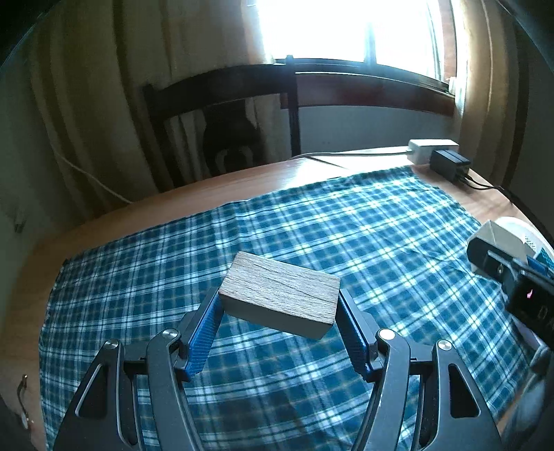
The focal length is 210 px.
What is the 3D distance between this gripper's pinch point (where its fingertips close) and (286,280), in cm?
2.5

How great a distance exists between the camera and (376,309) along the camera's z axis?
15.6 centimetres

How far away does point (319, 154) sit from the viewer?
39.1cm

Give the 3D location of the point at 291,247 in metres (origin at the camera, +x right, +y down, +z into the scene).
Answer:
(0.015, 0.012, 0.218)

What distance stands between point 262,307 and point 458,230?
0.895 ft

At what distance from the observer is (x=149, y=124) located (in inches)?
16.64

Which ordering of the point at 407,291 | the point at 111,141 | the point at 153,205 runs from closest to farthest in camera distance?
the point at 407,291, the point at 153,205, the point at 111,141

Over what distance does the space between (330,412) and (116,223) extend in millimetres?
391

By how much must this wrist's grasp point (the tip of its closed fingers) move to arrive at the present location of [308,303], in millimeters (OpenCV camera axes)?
(16, -2, -30)

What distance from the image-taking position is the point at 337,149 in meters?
0.662

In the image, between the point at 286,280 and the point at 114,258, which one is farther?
the point at 114,258

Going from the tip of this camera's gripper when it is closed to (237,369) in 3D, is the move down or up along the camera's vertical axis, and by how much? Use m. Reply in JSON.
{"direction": "down", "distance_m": 0.063}

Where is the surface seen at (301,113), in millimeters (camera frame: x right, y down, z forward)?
(73, -364, 564)

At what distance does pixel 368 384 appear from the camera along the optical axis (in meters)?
0.113

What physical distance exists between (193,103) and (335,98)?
1.381ft

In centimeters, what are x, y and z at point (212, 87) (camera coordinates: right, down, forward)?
(-16.2, -37.3, 42.5)

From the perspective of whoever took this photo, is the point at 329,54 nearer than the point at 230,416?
No

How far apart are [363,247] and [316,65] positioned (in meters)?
0.698

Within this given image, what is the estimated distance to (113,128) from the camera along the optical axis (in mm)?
377

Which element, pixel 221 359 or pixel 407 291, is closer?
pixel 221 359

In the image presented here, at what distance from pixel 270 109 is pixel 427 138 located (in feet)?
2.334

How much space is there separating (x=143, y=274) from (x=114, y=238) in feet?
0.397

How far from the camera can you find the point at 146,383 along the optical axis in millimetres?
119

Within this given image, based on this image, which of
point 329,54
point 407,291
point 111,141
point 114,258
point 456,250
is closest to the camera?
point 407,291

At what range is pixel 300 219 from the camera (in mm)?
247

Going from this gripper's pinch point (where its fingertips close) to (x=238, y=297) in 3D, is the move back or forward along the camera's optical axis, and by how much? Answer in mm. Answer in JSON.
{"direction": "back", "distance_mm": 30}

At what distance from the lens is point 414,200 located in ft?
0.849
